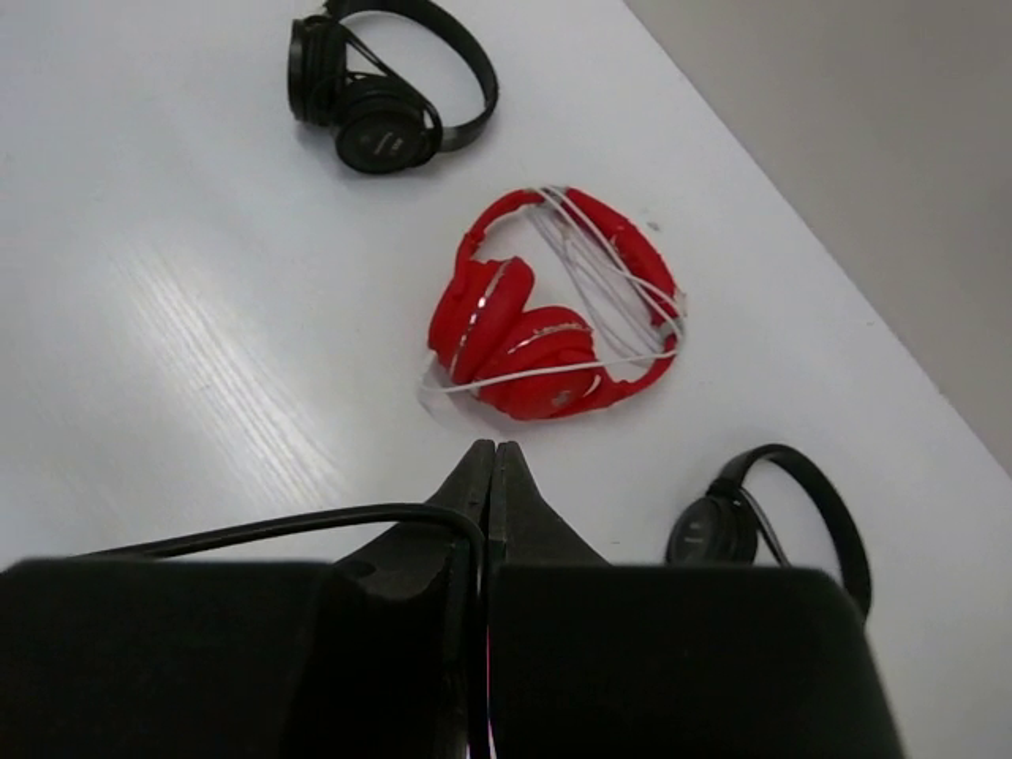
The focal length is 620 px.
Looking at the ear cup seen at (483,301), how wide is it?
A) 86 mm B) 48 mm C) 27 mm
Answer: B
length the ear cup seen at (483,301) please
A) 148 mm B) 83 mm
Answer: B
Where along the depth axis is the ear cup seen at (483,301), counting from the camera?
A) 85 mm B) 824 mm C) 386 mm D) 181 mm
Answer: C
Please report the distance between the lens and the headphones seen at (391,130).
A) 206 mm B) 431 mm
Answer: B
